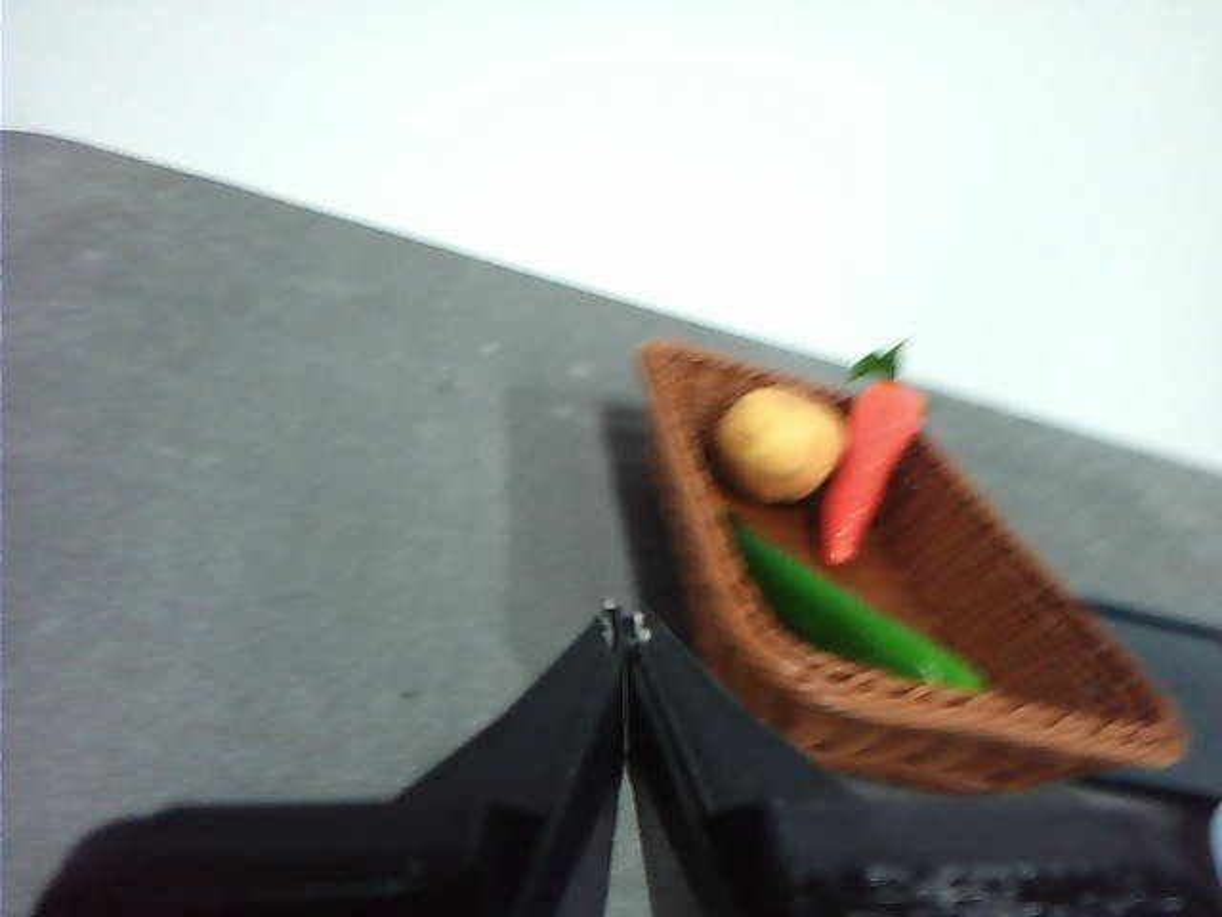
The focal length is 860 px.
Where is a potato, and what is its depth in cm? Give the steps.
Pixel: (778, 440)
Opposite edges: (721, 418), (833, 471)
Span in the image = sqrt((833 - 721)**2 + (471 - 418)**2) = 124 px
True span ~ 6.9 cm
Distance from the camera = focal length * true span / span in the image = 860 * 6.9 / 124 = 47.9 cm
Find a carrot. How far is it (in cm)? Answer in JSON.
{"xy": [869, 469], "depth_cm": 48.8}
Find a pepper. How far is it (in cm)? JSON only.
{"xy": [841, 616], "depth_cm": 36.8}
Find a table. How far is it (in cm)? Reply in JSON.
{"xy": [289, 480], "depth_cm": 37.7}
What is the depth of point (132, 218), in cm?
56.5
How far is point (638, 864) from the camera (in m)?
0.273
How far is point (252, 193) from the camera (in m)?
0.686
